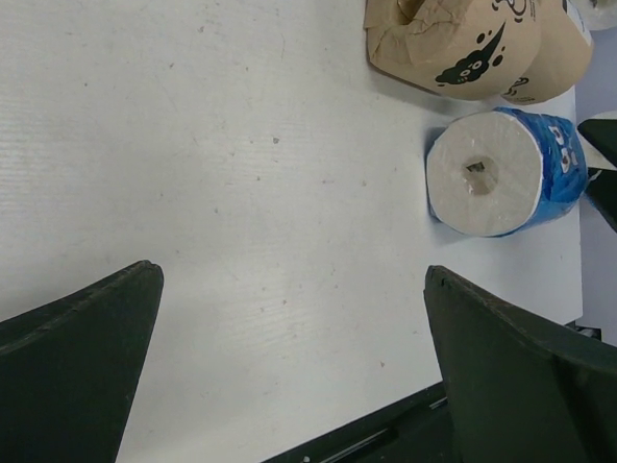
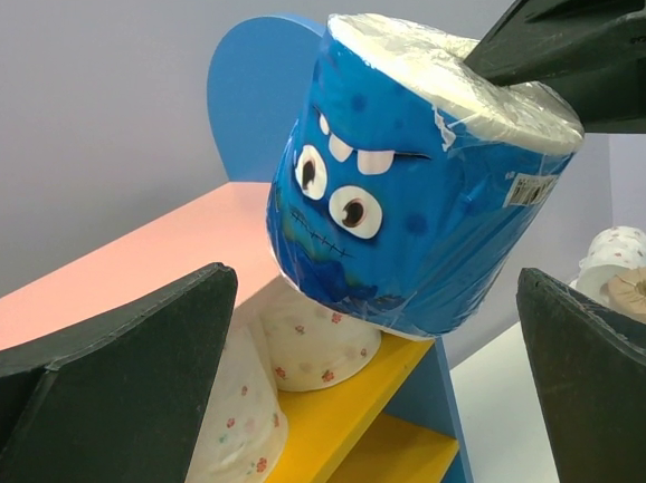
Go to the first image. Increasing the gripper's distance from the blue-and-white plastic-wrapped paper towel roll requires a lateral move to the left.
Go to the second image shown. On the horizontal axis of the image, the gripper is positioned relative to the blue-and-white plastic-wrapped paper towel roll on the left.
